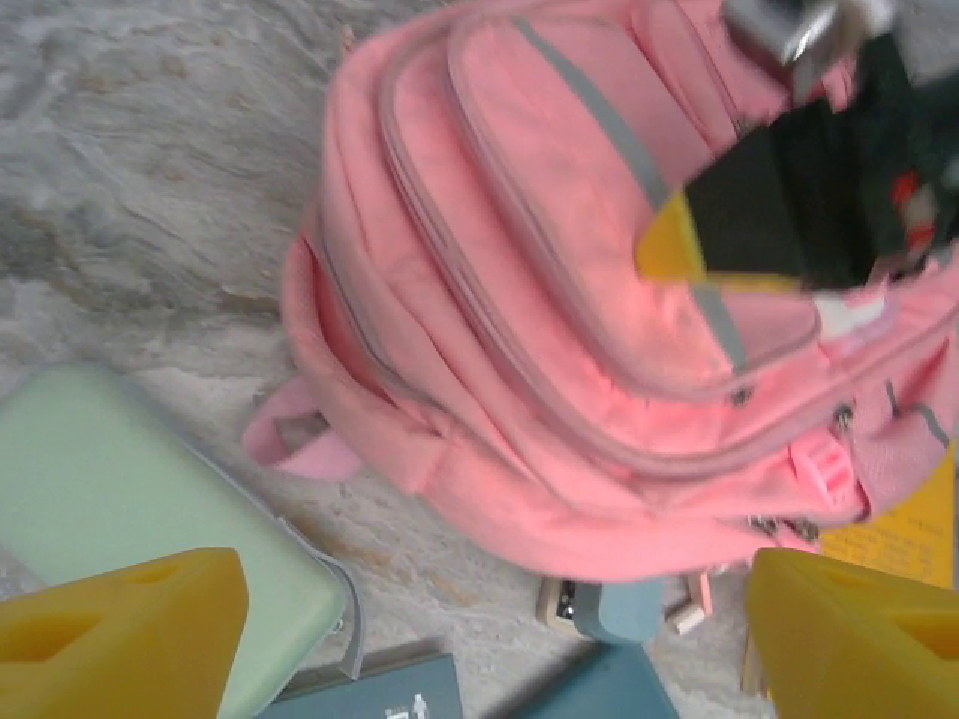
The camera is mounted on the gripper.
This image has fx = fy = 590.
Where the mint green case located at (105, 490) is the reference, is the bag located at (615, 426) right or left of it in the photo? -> right
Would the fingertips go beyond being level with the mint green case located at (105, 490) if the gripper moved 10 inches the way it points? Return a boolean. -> true
